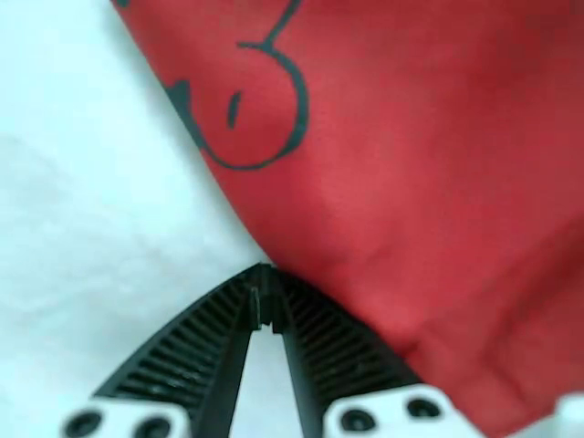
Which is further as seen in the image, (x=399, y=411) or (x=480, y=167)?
(x=480, y=167)

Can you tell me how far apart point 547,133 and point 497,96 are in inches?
0.70

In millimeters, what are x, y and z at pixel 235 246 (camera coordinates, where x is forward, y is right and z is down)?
(119, -16, 8)

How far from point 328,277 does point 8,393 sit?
0.112 m

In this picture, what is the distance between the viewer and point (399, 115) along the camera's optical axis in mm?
112

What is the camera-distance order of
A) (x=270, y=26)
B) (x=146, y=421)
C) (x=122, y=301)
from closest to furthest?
(x=146, y=421), (x=270, y=26), (x=122, y=301)

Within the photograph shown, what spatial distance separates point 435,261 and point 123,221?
3.62 inches

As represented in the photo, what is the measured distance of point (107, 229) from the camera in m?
0.118

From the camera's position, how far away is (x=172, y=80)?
10.5 centimetres

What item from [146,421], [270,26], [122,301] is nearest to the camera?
[146,421]

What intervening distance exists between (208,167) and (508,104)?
0.083 metres

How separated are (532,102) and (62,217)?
13.4 cm

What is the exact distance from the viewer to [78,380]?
0.433 ft

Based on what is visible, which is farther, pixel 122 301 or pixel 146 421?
pixel 122 301

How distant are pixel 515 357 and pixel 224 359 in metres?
0.095

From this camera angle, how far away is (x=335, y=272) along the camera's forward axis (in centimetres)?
11.8

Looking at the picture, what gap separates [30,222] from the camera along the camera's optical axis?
118 mm

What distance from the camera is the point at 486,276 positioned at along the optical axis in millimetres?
126

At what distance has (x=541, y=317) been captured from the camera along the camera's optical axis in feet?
0.422

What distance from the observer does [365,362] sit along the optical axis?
89 mm

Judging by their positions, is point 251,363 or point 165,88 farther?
point 251,363

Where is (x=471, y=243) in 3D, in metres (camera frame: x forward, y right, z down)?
(0.123, 0.053, 0.007)

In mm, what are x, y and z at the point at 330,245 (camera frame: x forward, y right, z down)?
(116, 11, 7)
